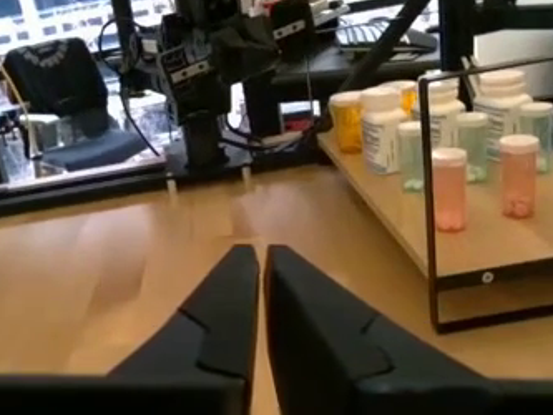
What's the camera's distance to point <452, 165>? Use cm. 41.1 centimetres
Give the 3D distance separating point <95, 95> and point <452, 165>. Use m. 2.694 metres
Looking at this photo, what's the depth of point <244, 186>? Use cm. 72.6 centimetres
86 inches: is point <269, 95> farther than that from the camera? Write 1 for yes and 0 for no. 0
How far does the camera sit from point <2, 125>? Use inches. 80.7 inches
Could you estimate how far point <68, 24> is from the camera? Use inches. 120.5 inches
